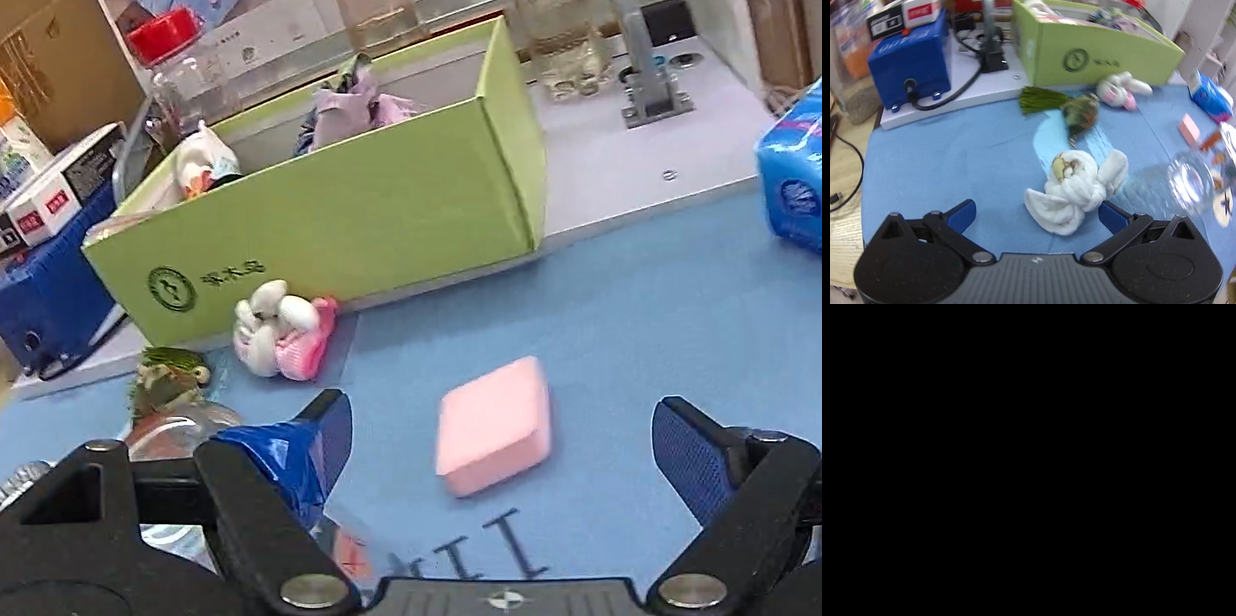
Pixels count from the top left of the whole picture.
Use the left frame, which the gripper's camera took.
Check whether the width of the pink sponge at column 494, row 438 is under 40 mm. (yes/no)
no
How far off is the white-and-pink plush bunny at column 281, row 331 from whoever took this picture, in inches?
13.5 in
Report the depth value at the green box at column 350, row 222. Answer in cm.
33.3 cm
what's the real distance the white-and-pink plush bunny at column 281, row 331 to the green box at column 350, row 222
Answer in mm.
75 mm
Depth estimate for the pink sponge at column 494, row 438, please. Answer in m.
0.243 m
